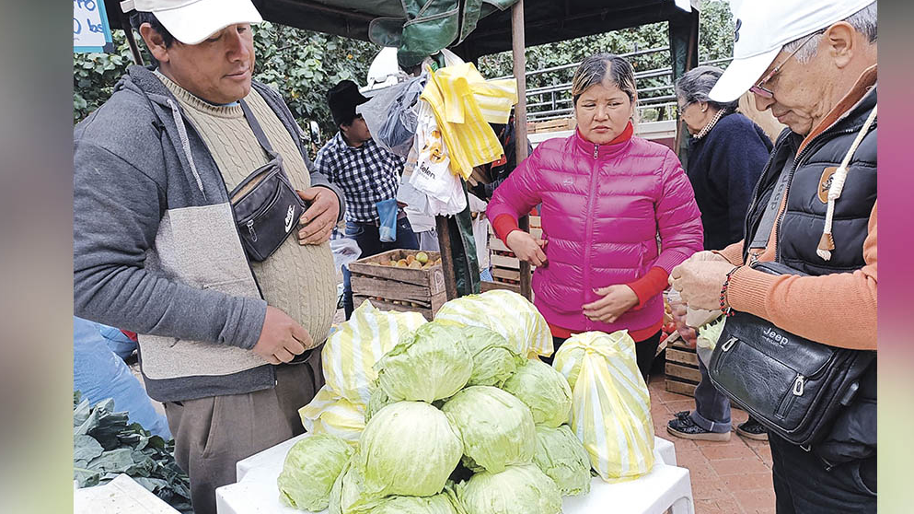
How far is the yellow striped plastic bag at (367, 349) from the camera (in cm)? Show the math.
Endpoints: (416, 312), (349, 401)
Actual size ≈ 29.1 cm
Apparent size = √((416 - 349)² + (401 - 312)²) = 111 px
Focal length ≈ 620 px
Depth = focal length × actual size / apparent size = 620 × 29.1 / 111 = 162.5 cm
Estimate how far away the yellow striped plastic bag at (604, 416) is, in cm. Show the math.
Endpoints: (588, 331), (632, 480)
Actual size ≈ 38.7 cm
Apparent size = √((632 - 588)² + (480 - 331)²) = 155 px
Depth = focal length × actual size / apparent size = 620 × 38.7 / 155 = 154.8 cm
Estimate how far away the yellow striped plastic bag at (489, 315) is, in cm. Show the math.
Endpoints: (441, 306), (553, 350)
Actual size ≈ 33.5 cm
Apparent size = √((553 - 441)² + (350 - 306)²) = 120 px
Depth = focal length × actual size / apparent size = 620 × 33.5 / 120 = 173.1 cm
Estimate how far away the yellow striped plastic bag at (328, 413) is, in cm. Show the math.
Endpoints: (301, 408), (358, 439)
Actual size ≈ 17.0 cm
Apparent size = √((358 - 301)² + (439 - 408)²) = 65 px
Depth = focal length × actual size / apparent size = 620 × 17.0 / 65 = 162.2 cm
